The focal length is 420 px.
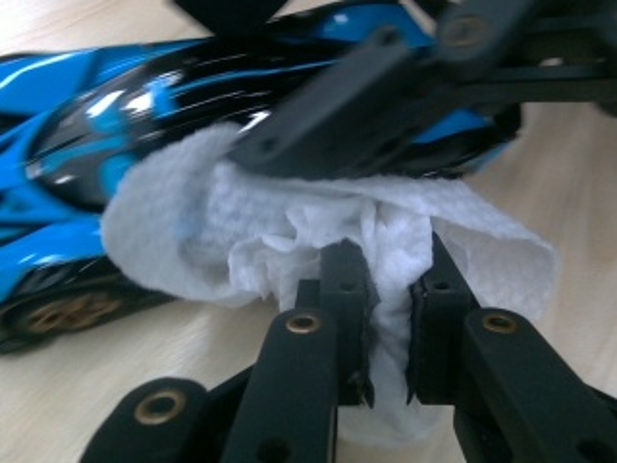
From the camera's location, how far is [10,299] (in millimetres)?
85

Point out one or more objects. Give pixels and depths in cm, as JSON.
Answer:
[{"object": "white wipe", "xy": [315, 226], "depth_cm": 7.9}]

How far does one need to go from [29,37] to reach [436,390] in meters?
0.164

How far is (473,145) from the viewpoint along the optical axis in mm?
102

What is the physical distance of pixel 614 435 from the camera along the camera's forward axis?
39mm

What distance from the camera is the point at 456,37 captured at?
0.203 feet

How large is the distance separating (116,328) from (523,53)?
105 mm

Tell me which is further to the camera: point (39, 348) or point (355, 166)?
point (39, 348)

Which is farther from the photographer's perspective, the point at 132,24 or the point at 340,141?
the point at 132,24

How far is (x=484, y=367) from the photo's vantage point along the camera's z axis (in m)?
0.052

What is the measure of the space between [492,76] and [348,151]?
27 mm

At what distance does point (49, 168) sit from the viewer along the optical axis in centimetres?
9.7

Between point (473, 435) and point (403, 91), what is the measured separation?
55 mm

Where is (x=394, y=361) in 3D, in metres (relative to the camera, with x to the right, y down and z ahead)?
(0.015, 0.022, 0.071)

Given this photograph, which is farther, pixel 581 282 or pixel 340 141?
pixel 581 282

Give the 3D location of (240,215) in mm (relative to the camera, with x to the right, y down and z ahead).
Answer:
(-13, -3, 79)

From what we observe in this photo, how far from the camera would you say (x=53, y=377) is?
0.327ft

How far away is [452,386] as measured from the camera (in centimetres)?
6.7
